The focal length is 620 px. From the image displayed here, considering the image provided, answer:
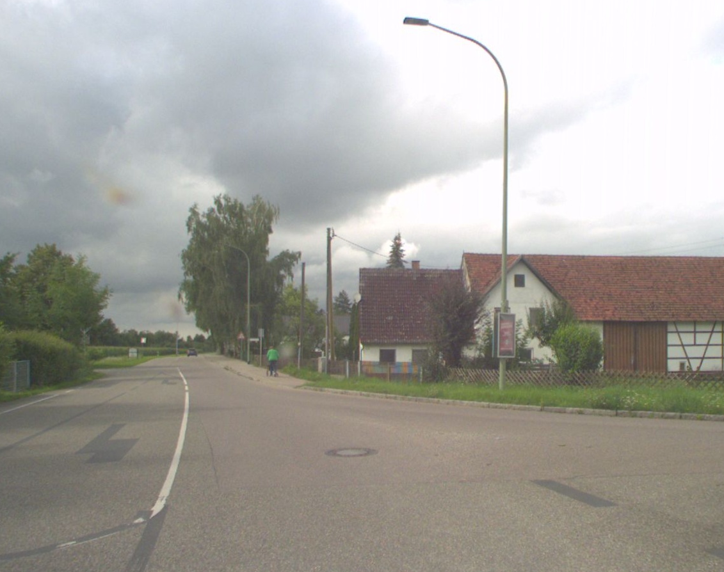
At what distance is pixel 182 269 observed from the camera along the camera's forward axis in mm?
72369

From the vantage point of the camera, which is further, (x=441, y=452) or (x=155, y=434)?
(x=155, y=434)

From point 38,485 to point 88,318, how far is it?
29.0 metres

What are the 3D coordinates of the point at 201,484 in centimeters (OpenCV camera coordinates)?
(-182, 223, 699)

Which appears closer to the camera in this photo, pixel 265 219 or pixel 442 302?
pixel 442 302

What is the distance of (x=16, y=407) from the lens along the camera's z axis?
58.8 ft

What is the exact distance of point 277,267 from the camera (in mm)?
75922

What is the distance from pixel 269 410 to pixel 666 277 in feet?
118

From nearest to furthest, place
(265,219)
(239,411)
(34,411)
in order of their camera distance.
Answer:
(239,411) → (34,411) → (265,219)

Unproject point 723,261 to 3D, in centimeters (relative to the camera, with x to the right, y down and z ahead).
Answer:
(2621, -172, 4407)

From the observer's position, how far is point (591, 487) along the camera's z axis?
6.39 m

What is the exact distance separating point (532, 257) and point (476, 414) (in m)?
32.5

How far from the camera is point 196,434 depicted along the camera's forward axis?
438 inches

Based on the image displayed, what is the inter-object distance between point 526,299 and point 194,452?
3319 centimetres

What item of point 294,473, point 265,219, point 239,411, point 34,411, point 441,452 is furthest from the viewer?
point 265,219

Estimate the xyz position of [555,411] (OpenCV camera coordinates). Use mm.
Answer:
(4492, 2878, 13981)

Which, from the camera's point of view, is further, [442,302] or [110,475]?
[442,302]

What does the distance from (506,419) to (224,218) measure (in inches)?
2445

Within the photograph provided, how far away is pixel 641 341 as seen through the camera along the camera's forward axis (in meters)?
39.7

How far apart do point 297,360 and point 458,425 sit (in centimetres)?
2784

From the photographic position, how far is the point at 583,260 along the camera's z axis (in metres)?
43.8

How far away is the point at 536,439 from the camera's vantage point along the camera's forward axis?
384 inches

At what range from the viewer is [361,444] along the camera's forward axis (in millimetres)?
9551
